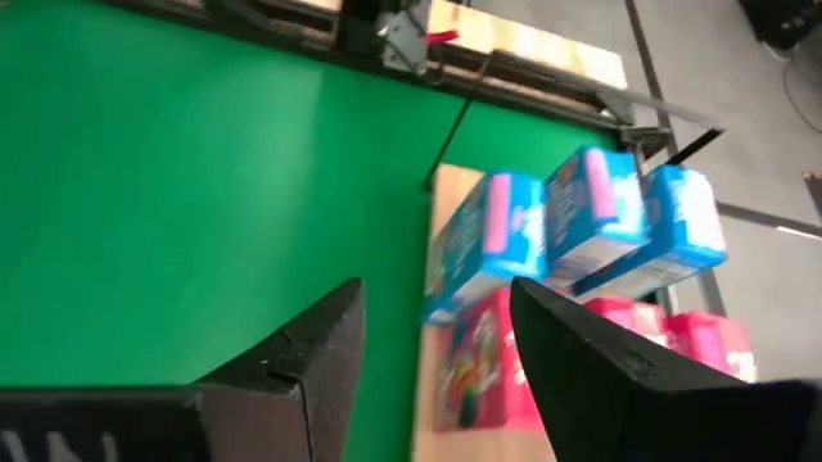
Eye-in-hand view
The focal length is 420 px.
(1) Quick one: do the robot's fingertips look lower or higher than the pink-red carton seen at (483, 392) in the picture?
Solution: Higher.
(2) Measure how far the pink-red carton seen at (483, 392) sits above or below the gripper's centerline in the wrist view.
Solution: Down 11.0 cm.
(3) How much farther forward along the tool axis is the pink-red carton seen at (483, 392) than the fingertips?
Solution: Approx. 8.8 cm.
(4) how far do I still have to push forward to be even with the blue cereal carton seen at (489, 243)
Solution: Approx. 12.6 cm.
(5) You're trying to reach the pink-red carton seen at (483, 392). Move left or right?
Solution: Right.
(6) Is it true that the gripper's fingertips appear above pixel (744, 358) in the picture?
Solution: Yes.
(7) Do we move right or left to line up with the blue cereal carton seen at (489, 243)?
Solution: Right.
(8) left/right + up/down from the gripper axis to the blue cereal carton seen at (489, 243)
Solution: Right 3.6 cm, down 3.6 cm.
